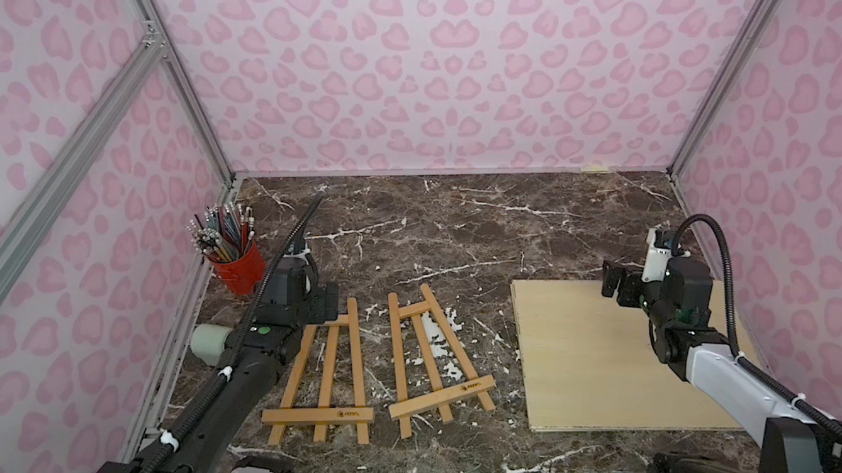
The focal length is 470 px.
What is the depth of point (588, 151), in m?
1.24
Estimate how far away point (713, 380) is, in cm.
57.8
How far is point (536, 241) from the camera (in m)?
1.09
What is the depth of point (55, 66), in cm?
72.0
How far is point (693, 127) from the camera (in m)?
1.15
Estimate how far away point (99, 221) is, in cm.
81.6
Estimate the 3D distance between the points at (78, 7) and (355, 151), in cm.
62.0
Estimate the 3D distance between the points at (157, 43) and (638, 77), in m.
1.02
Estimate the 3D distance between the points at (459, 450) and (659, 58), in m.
0.90
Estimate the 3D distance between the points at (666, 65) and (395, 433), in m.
0.94
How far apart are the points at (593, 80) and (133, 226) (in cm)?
101.4
